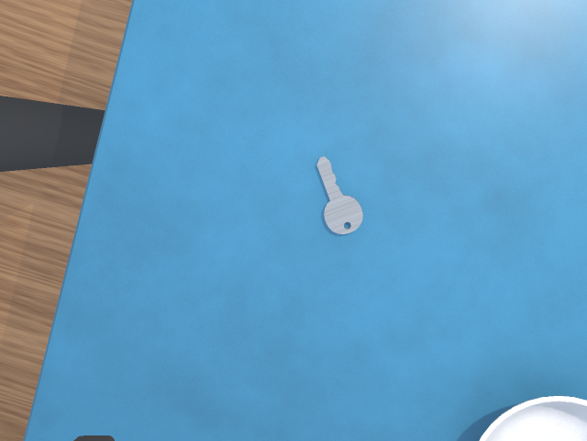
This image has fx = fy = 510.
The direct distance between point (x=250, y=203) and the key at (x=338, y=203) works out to 4.8 cm.
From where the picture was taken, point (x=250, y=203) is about 28.4 cm away.
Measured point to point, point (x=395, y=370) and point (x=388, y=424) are 3.3 cm apart.
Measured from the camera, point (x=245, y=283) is 29.1 cm away.
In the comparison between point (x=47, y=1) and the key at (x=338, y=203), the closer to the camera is the key at (x=338, y=203).
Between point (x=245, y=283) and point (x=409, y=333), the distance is 9.7 cm.
